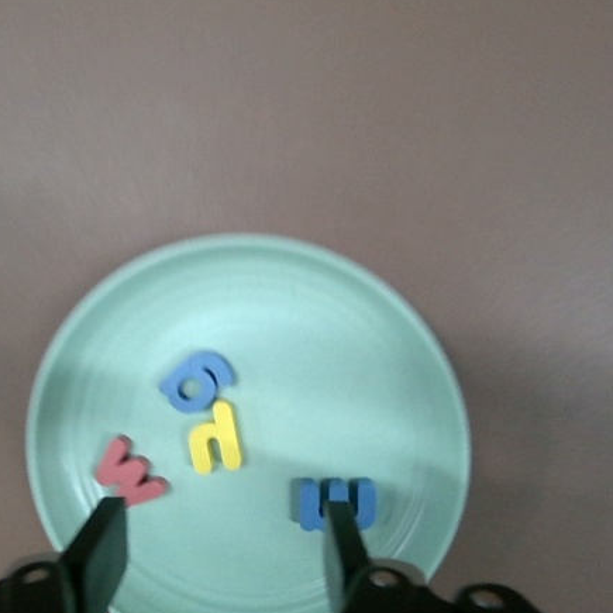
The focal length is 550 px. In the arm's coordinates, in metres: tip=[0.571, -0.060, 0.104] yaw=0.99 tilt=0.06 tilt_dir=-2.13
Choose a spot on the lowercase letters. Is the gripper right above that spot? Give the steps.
Lowercase letters: at (213, 441)
Where the gripper would land: (252, 443)
Error right in the image: about -0.019 m
Error up in the image: about 0.002 m
Image right, in the arm's axes = (cos(yaw), sin(yaw)) = (cos(0.99), sin(0.99)) = (0.549, 0.836)
Image up, in the arm's axes = (-sin(yaw), cos(yaw)) = (-0.836, 0.549)
Move = error right * image right + error up * image up = -0.019 * (0.549, 0.836) + 0.002 * (-0.836, 0.549) = (-0.012, -0.015) m
Goal = tip + move = (0.571, -0.060) + (-0.012, -0.015) = (0.559, -0.075) m
Length of the move = sqrt((-0.012)^2 + (-0.015)^2) = 0.019 m
Lined up (within 0.02 m)? 0.019 < 0.02, so yes
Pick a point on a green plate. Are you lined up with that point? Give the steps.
Green plate: at (395, 344)
Where the gripper would land: (252, 443)
Error right in the image: about 0.067 m
Error up in the image: about 0.050 m
Image right, in the arm's axes = (cos(yaw), sin(yaw)) = (cos(0.99), sin(0.99)) = (0.549, 0.836)
Image up, in the arm's axes = (-sin(yaw), cos(yaw)) = (-0.836, 0.549)
Move = error right * image right + error up * image up = 0.067 * (0.549, 0.836) + 0.050 * (-0.836, 0.549) = (-0.005, 0.083) m
Goal = tip + move = (0.571, -0.060) + (-0.005, 0.083) = (0.566, 0.023) m
Length of the move = sqrt((-0.005)^2 + 0.083^2) = 0.083 m
Lined up (within 0.02 m)? 0.083 >= 0.02, so no
